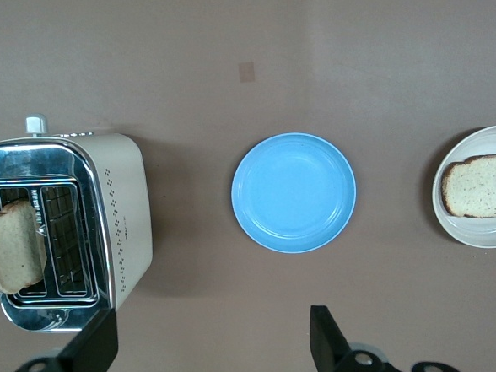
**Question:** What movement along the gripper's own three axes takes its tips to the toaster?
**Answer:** left: 6.5 inches / up: 2.2 inches / forward: 8.4 inches

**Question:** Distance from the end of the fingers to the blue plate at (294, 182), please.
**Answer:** 15.6 inches

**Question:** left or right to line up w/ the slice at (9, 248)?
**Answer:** left

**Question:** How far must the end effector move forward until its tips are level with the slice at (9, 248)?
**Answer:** 8.2 inches

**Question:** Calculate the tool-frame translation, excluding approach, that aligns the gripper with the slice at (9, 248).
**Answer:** left: 9.9 inches / down: 0.9 inches

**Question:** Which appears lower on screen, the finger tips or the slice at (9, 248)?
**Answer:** the finger tips

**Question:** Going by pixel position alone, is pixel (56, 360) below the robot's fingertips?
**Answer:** yes

